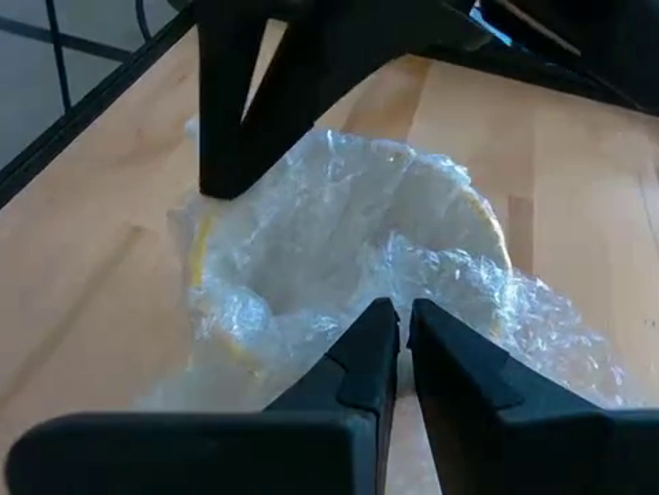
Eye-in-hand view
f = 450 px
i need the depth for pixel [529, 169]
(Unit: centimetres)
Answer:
24.6
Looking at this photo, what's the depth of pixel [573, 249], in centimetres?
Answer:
21.3
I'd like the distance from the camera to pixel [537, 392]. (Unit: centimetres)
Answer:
6.1
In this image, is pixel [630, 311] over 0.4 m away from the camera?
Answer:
No
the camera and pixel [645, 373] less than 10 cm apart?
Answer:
No
